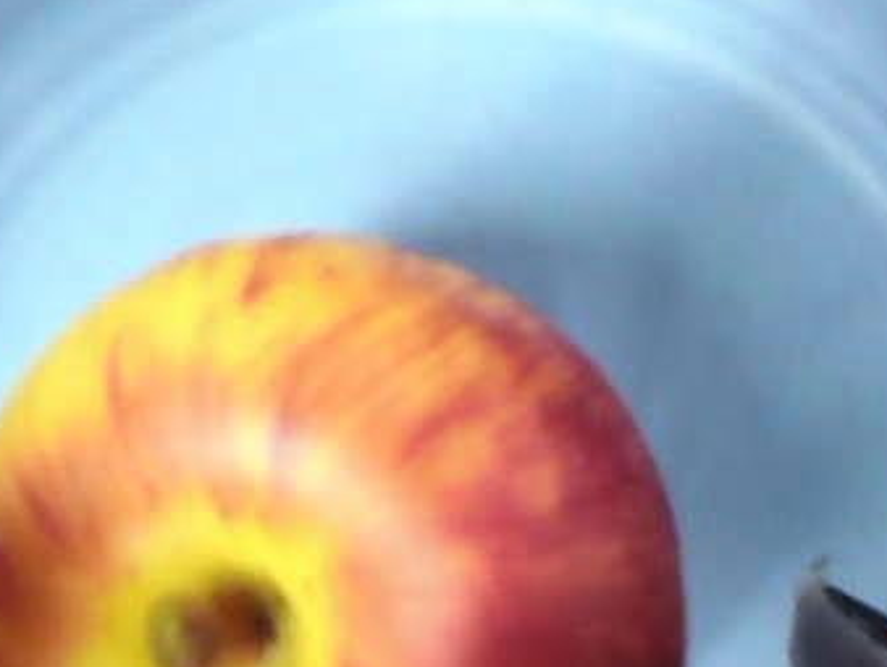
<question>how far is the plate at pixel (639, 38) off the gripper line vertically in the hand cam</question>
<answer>0.06 m up.</answer>
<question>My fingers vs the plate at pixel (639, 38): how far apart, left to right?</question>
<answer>0.03 m to the right.</answer>
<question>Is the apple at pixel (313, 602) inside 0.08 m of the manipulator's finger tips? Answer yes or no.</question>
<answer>Yes.</answer>
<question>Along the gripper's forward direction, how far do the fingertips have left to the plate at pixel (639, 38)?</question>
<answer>0.06 m.</answer>
